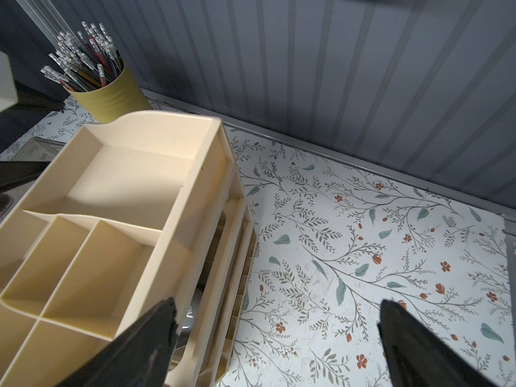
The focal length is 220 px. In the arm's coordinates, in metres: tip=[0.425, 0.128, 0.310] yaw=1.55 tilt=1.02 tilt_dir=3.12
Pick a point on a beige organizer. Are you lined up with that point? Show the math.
Beige organizer: pixel (103, 243)
Going straight down, the gripper lands at: (280, 329)
Error right in the picture ≈ -0.143 m
Error up in the picture ≈ 0.049 m
Picture right, in the arm's axes = (cos(yaw), sin(yaw)) = (cos(1.55), sin(1.55)) = (0.021, 1.000)
Picture up, in the arm's axes = (-sin(yaw), cos(yaw)) = (-1.000, 0.021)
Move = error right × picture right + error up × picture up = -0.143 × (0.021, 1.000) + 0.049 × (-1.000, 0.021) = (-0.052, -0.142) m
New position = tip + move = (0.425, 0.128) + (-0.052, -0.142) = (0.373, -0.014) m
Length of the move = √((-0.052)² + (-0.142)²) = 0.151 m
Lined up (within 0.02 m)? 0.151 ≥ 0.02, so no
